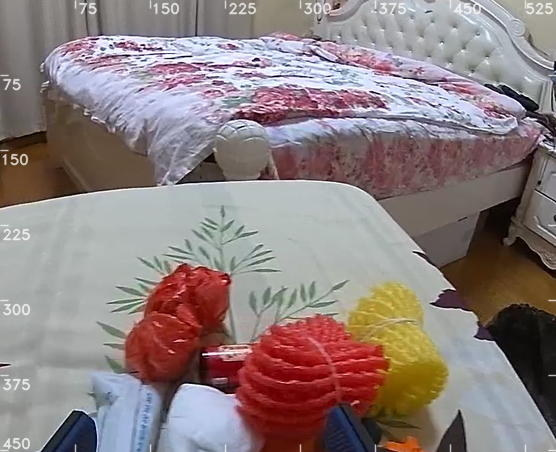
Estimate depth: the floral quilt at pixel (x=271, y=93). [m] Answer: ~0.845 m
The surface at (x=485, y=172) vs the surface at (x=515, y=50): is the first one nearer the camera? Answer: yes
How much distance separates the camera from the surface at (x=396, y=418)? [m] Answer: ~0.213 m
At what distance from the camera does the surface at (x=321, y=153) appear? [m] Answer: ~0.819 m
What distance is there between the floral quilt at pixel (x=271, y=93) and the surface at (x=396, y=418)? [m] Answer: ~0.745 m
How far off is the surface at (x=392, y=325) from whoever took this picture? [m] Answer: ~0.220 m
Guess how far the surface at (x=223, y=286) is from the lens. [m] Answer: ~0.240 m
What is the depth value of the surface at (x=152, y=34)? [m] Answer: ~2.715 m
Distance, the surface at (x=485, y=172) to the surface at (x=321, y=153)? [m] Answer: ~0.886 m
